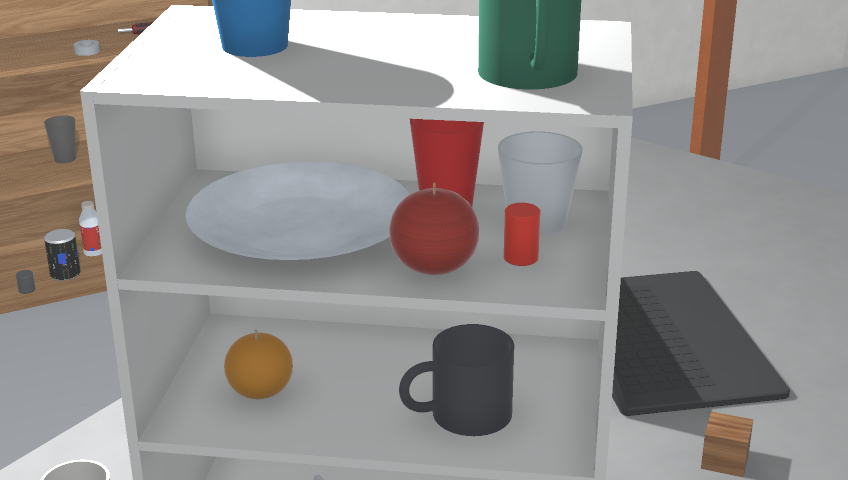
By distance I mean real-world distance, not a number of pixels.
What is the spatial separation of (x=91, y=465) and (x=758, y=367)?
0.843 meters

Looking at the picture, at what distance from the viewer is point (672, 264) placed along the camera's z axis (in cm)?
192.6

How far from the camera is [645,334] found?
172.5 cm

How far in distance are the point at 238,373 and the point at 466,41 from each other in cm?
39.0

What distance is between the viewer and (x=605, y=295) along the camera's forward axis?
1110 mm

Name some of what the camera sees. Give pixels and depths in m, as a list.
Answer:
- cylinder (521, 234): 1.142 m
- cube (726, 444): 1.456 m

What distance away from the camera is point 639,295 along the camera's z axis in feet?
5.960

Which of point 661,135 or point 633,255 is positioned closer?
point 633,255

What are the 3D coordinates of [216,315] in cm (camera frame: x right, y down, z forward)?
(-23.2, 8.4, 143.1)

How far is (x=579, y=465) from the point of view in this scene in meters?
1.184

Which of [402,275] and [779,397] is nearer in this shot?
[402,275]

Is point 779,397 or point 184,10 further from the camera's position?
point 779,397

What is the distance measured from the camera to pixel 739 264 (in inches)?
75.78

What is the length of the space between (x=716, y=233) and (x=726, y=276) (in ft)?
0.462

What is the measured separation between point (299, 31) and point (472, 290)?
29.8 centimetres

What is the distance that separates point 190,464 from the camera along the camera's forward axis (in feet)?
4.568

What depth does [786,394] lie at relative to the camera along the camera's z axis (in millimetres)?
1603

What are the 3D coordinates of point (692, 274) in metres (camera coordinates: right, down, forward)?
(0.392, 0.050, 1.873)
